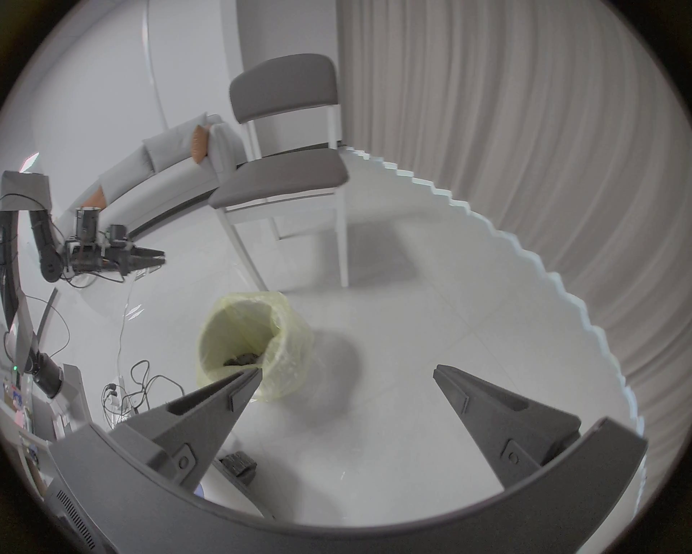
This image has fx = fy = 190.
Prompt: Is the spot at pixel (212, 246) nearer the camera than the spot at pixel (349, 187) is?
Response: Yes

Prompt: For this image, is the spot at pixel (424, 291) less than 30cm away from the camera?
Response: No

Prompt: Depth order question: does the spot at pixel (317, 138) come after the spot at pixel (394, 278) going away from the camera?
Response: Yes

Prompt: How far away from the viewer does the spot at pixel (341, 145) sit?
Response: ~224.1cm

